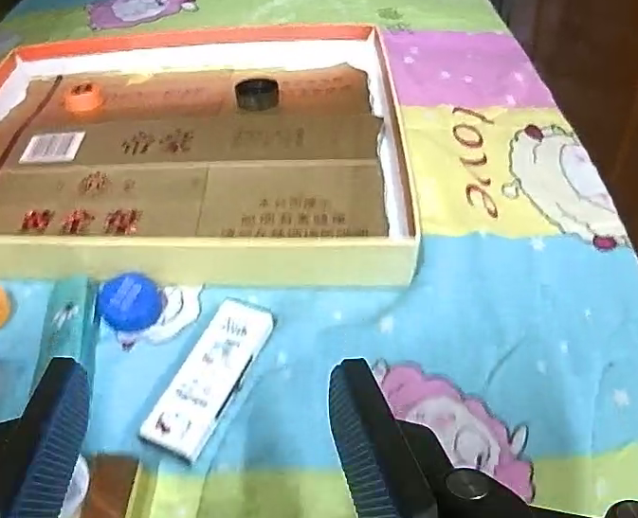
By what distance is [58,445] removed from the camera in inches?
3.67

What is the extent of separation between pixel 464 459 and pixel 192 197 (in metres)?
0.206

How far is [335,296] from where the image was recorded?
28.5cm

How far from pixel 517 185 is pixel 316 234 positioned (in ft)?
0.433

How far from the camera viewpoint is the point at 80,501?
0.685 feet

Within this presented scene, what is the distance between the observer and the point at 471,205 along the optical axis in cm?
33.0

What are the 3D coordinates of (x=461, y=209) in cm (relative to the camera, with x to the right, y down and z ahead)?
(8.2, -2.7, 32.9)

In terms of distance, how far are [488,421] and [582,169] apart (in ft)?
0.650

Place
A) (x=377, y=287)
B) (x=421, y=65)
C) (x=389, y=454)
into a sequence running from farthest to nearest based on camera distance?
(x=421, y=65) > (x=377, y=287) > (x=389, y=454)

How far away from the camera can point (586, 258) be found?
11.93 inches

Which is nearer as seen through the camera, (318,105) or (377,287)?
(377,287)

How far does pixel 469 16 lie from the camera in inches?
20.44

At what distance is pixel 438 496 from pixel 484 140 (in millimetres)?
328

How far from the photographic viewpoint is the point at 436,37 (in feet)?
1.579

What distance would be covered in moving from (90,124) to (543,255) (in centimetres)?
30.9

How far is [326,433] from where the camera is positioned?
0.236 metres

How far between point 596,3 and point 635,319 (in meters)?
0.717

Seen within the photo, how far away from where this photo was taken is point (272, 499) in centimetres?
21.5

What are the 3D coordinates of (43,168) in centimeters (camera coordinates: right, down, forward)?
(-17.9, -5.9, 35.0)

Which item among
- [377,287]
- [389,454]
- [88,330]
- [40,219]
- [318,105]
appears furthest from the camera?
[318,105]

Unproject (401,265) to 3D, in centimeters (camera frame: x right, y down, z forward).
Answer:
(3.9, 0.3, 27.5)

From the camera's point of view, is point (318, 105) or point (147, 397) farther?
point (318, 105)

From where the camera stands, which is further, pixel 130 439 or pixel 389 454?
pixel 130 439
